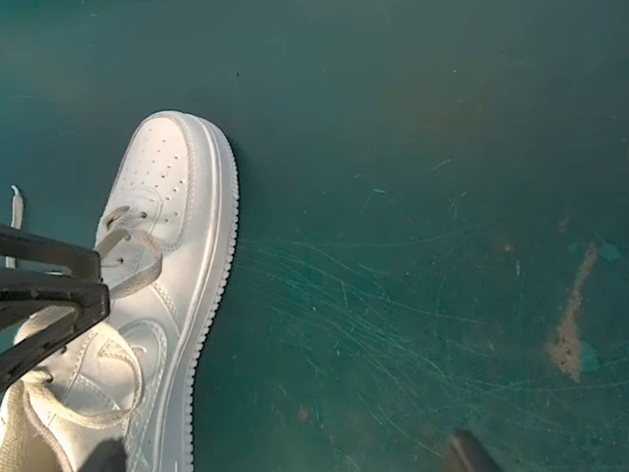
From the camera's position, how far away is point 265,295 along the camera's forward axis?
34.9 cm

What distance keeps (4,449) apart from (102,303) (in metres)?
0.092

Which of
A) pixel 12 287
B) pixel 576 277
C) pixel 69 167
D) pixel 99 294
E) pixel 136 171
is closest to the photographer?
pixel 12 287

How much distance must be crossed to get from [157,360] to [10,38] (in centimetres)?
44.3

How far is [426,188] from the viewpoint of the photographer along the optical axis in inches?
12.60

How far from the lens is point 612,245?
27.5 cm

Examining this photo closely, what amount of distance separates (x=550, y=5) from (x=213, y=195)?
0.221 meters

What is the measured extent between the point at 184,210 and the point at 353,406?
136 mm

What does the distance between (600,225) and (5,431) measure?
11.85 inches

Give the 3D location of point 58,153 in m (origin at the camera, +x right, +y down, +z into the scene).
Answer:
(-0.227, -0.069, 0.477)

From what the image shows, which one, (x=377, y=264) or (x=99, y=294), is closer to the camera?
(x=99, y=294)

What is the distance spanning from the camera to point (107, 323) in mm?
296

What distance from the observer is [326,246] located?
0.339m

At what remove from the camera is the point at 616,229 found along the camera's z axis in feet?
0.903

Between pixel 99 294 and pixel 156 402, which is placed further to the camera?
pixel 156 402

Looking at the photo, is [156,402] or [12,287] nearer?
[12,287]

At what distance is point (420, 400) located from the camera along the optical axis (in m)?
0.297

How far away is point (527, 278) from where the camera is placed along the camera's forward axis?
0.288 meters

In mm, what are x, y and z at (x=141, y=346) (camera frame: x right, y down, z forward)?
(-92, 52, 302)

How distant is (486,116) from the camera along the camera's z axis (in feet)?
1.033

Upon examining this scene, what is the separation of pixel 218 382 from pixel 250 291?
0.053 meters

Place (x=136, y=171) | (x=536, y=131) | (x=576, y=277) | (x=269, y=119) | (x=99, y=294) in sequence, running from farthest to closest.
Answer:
(x=269, y=119) → (x=136, y=171) → (x=536, y=131) → (x=576, y=277) → (x=99, y=294)

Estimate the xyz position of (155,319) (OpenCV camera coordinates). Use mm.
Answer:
(-87, 40, 311)
